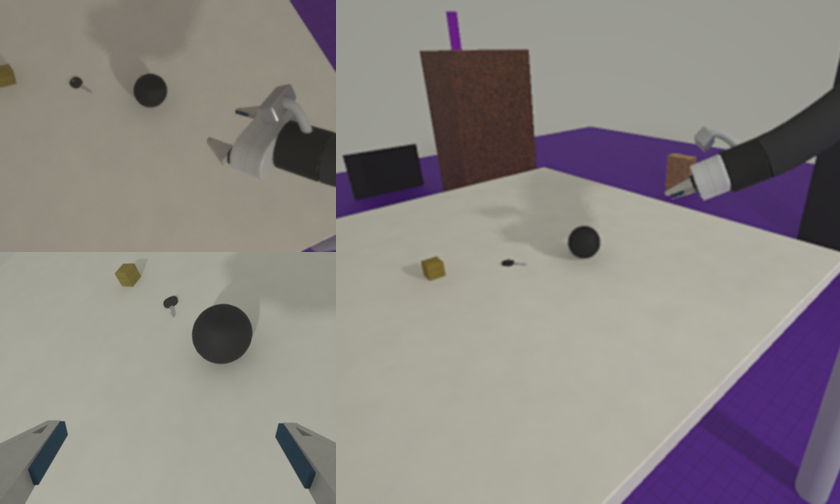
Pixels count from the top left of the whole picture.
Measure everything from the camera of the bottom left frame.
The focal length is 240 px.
**How much do the fingers need to go left or right to get in line with the ball at [222, 334]? A rough figure will do.**
5 cm right

**Work out how far the gripper fingertips are from the cube at [127, 274]. A rough figure will do.**
43 cm

**Guess how far the key at [170, 304] is from the lens. A rough figure will do.**
40 cm

**What depth would a depth sensor at the camera report for the ball at [222, 334]? A rough figure will do.**
24 cm

